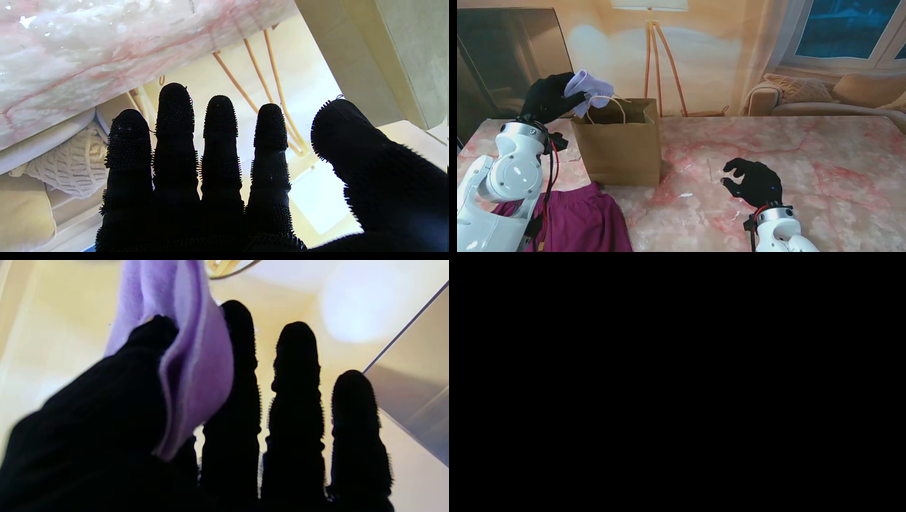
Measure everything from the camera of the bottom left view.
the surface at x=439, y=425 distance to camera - 44.8cm
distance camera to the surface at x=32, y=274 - 46.1cm
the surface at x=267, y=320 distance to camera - 45.5cm
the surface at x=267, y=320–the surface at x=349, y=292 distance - 14.0cm
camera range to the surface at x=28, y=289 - 46.8cm
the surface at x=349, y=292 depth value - 43.2cm
